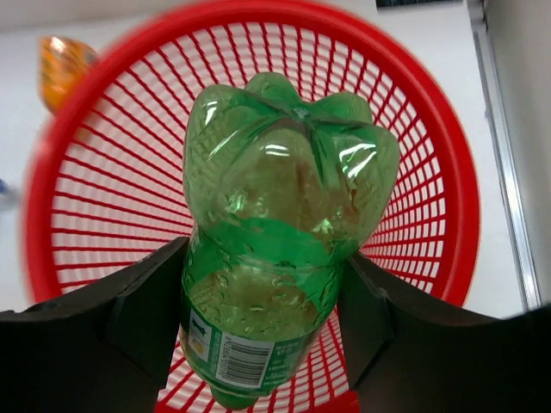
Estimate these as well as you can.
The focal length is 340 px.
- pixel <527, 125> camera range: 0.399 m
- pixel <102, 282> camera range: 0.094 m
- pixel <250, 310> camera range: 0.106 m
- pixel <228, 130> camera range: 0.101 m
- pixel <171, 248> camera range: 0.130 m
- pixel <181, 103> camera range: 0.265 m
